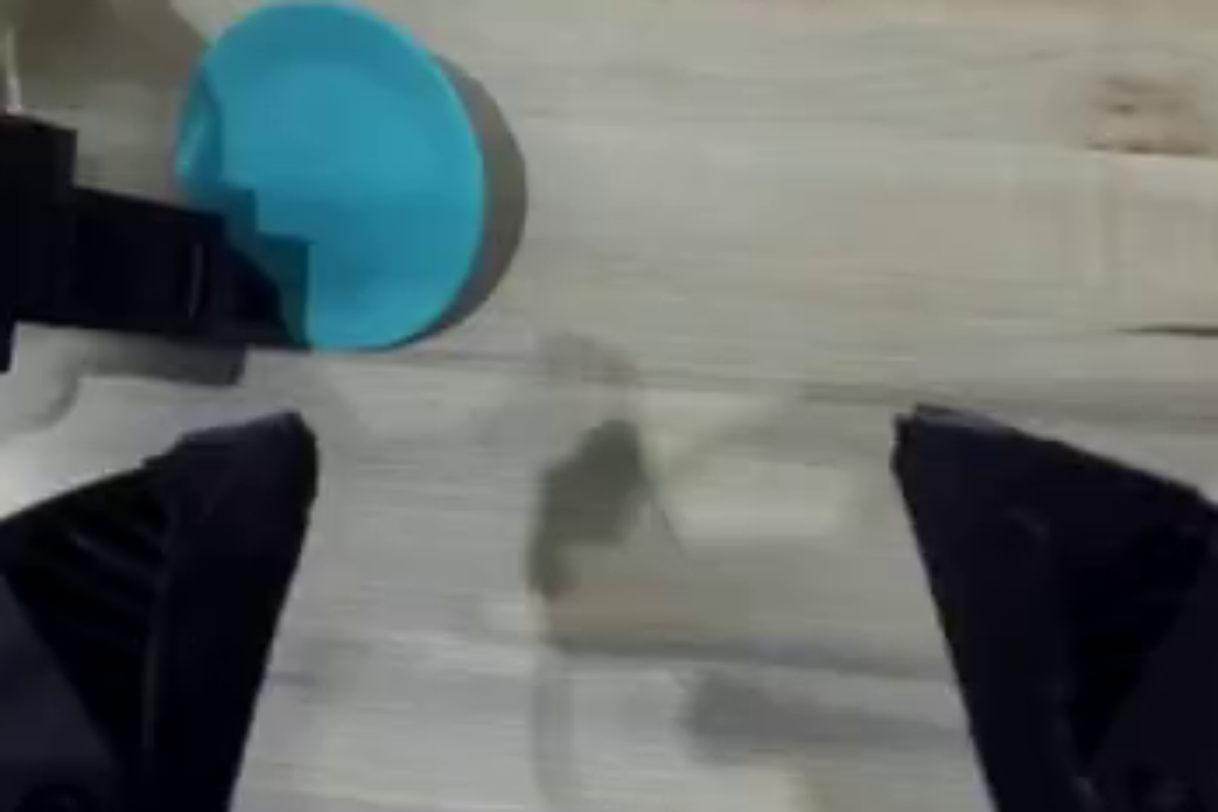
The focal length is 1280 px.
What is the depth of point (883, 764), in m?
0.41
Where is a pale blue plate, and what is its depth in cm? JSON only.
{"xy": [327, 145], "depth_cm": 41.6}
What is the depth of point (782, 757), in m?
0.41
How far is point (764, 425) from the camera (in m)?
0.42
